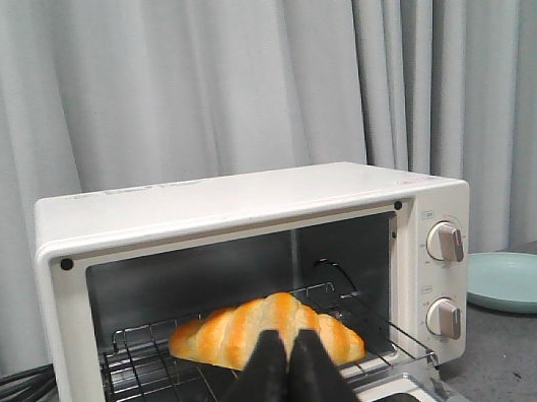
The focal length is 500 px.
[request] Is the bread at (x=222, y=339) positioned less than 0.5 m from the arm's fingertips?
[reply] yep
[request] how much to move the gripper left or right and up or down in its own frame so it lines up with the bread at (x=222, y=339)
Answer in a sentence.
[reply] The in-plane displacement from the gripper axis to the bread at (x=222, y=339) amounts to 0.049 m to the left and 0.159 m down.
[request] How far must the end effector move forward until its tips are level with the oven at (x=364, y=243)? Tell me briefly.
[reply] 0.359 m in the pointing direction.
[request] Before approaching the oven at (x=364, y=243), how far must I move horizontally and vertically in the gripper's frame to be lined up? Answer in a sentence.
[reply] Aligning the claw with the oven at (x=364, y=243) in the gripper's own frame takes 0.082 m to the right and 0.120 m down.
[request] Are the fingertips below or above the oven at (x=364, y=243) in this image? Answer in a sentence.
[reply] In the image, the fingertips are below the oven at (x=364, y=243).
